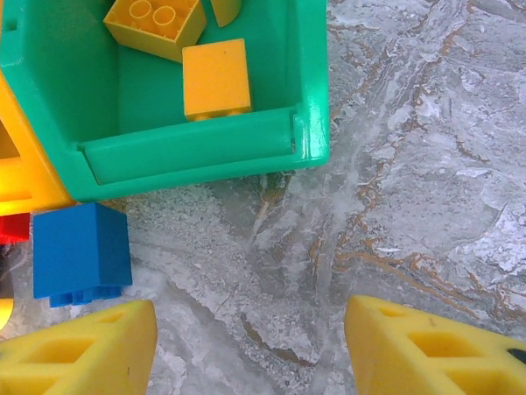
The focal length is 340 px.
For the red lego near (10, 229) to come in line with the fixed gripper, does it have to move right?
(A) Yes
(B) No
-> A
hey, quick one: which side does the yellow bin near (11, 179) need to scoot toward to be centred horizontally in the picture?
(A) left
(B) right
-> B
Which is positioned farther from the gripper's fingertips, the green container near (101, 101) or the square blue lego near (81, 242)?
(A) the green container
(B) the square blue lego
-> A
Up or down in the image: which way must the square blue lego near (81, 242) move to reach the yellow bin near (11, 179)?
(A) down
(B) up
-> B
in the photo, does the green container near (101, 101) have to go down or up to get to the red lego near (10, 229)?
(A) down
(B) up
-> A
